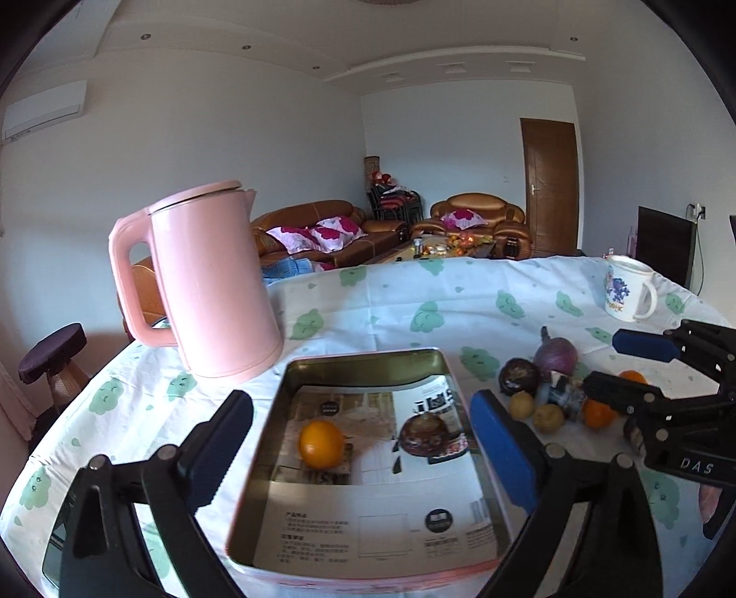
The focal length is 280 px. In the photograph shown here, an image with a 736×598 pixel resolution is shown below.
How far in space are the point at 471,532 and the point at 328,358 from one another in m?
0.20

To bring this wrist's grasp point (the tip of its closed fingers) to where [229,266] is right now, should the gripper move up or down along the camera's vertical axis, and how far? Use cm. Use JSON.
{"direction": "up", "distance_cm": 8.8}

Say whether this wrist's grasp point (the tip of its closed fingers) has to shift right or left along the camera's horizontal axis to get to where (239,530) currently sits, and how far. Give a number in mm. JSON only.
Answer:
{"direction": "left", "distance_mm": 71}

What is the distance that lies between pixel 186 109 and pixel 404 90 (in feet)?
11.21

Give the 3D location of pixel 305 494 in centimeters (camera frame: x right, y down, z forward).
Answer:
(-4.0, 13.1, 17.3)

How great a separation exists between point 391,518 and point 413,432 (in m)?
0.07

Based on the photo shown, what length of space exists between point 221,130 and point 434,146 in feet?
10.19

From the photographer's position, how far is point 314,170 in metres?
3.33

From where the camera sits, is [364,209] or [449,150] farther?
[364,209]

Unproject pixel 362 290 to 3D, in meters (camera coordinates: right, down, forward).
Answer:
(0.004, -0.038, 0.437)

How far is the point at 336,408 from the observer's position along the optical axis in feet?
0.85

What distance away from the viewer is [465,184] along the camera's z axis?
147.14 inches

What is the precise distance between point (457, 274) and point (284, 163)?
316.3 centimetres

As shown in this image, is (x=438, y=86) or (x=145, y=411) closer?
(x=145, y=411)

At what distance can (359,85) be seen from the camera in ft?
11.01

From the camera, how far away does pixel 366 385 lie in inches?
10.97

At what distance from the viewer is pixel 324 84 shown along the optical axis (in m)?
3.10

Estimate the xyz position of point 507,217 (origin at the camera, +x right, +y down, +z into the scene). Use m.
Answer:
(1.968, -1.294, 3.229)

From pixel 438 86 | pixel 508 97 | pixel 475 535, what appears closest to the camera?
pixel 475 535

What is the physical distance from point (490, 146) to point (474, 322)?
4.25 metres

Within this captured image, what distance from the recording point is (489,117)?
3.11 m

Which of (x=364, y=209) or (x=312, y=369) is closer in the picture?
(x=312, y=369)

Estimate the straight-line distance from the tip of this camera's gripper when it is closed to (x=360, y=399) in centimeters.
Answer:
14.4

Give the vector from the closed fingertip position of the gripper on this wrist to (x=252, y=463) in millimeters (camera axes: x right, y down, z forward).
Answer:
(-70, 63, 26)

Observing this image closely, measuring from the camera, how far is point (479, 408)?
100 mm

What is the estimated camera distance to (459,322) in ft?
1.26

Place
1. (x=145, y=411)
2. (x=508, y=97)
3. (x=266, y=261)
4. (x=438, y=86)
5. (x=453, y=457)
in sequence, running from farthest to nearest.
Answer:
(x=438, y=86)
(x=508, y=97)
(x=266, y=261)
(x=145, y=411)
(x=453, y=457)
